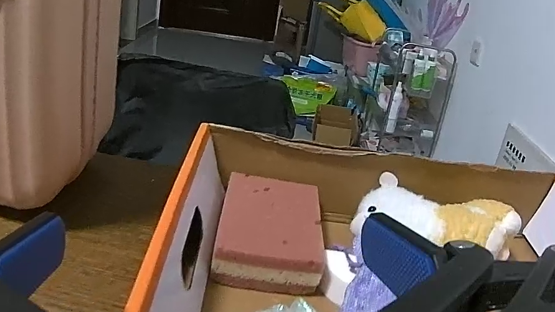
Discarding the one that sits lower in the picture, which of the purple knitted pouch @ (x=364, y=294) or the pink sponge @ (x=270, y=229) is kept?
the pink sponge

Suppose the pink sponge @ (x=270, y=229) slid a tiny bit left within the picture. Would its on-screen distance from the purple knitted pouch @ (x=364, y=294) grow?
yes

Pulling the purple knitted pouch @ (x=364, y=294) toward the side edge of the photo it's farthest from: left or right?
left

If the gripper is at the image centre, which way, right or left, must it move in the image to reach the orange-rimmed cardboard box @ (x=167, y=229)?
left

